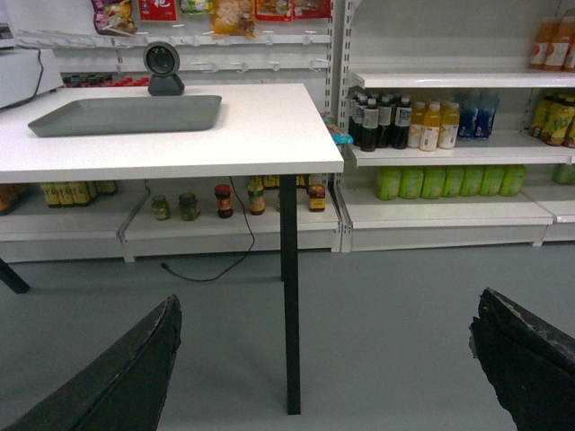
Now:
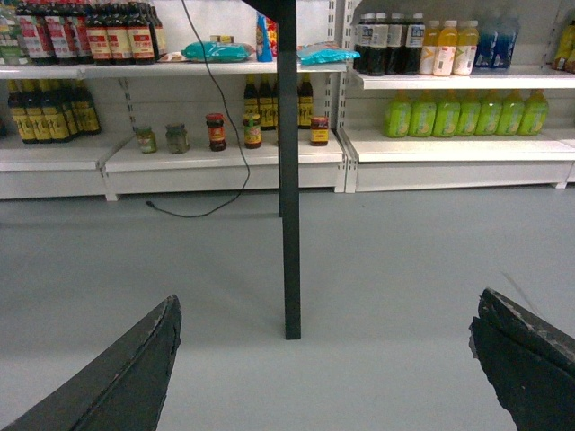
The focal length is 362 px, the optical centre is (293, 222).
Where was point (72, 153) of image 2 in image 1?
[93, 220]
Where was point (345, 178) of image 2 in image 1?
[340, 240]
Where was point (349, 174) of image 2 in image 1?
[344, 237]
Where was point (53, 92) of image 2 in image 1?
hidden
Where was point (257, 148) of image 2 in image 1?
[260, 215]
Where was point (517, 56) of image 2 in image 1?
[498, 122]
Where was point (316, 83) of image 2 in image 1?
hidden
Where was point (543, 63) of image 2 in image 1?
[521, 128]
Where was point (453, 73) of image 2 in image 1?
[438, 146]
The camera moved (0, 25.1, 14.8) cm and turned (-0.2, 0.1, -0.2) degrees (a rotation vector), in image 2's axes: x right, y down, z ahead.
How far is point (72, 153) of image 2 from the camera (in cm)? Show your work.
Same point in image 1: (93, 220)
Lens distortion: small
With the camera's turn undone = (93, 220) rotated by (0.2, -0.1, 0.2) degrees = (92, 218)
Disparity in y = 218 − 153 = 65 px
Pixels from centre = 218 − 222 = -4 px
Depth = (focal length × move down − pixels from centre × move ahead) / disparity = (362 × 25.1 − (-4) × 14.8) / 65 = (9086.2 − (-59.2)) / 65 = 9145.4 / 65 = 140.7 cm
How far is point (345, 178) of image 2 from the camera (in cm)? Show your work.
Same point in image 1: (340, 240)
Lens distortion: small
With the camera's turn undone = (340, 240) rotated by (0.2, -0.1, 0.2) degrees = (339, 239)
Disparity in y = 239 − 178 = 61 px
Pixels from centre = 239 − 222 = 17 px
Depth = (focal length × move down − pixels from centre × move ahead) / disparity = (362 × 25.1 − 17 × 14.8) / 61 = (9086.2 − 251.6) / 61 = 8834.6 / 61 = 144.8 cm
